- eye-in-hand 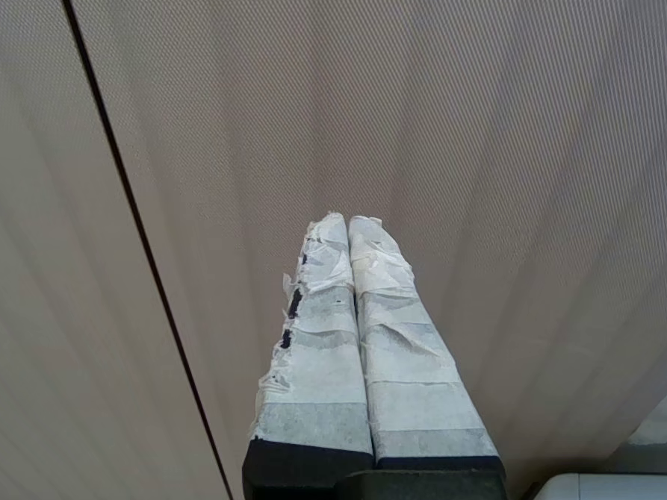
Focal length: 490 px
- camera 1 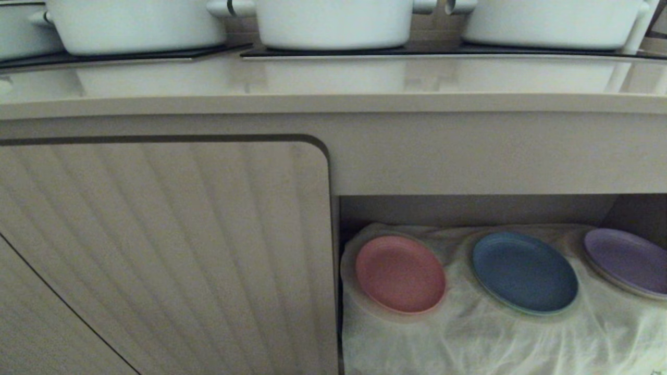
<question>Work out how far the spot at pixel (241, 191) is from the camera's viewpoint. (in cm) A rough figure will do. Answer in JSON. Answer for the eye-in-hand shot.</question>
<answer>{"value_cm": 26}</answer>
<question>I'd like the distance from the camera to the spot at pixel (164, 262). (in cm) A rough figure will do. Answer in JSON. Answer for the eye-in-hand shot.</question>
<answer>{"value_cm": 29}</answer>
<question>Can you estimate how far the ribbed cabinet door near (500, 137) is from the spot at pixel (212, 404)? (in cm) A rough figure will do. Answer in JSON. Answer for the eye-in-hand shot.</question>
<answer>{"value_cm": 31}</answer>
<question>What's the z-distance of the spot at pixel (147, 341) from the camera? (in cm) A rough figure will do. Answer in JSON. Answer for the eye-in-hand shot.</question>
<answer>{"value_cm": 34}</answer>
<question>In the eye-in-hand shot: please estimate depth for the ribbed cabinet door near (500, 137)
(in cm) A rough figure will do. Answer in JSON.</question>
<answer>{"value_cm": 25}</answer>
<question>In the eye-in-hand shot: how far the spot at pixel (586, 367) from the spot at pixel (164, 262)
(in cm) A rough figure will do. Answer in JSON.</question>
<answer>{"value_cm": 32}</answer>
